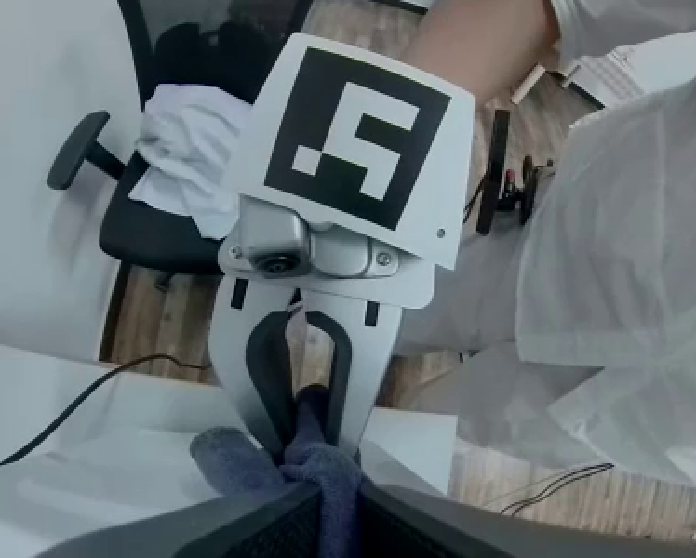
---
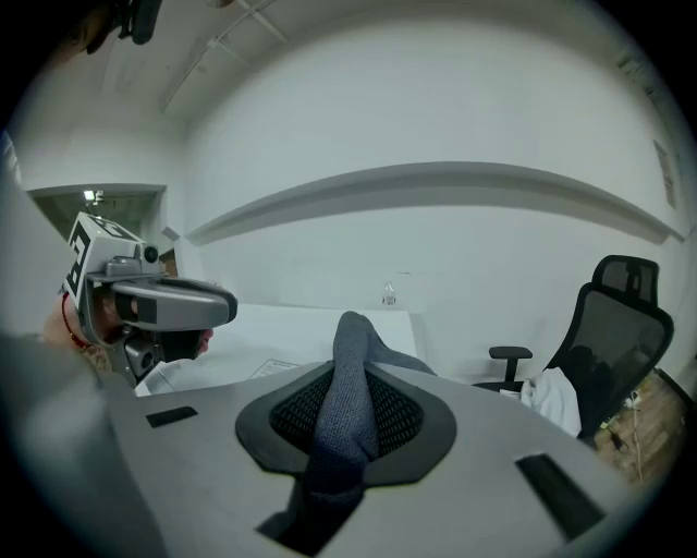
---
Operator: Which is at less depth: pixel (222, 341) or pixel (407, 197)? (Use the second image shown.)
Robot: Pixel (222, 341).
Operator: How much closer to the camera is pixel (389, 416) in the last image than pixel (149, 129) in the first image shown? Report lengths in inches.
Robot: 22.5 inches.
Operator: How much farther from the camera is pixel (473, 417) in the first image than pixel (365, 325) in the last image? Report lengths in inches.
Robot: 8.5 inches.
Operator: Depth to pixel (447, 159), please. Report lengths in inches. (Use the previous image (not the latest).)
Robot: 4.0 inches.
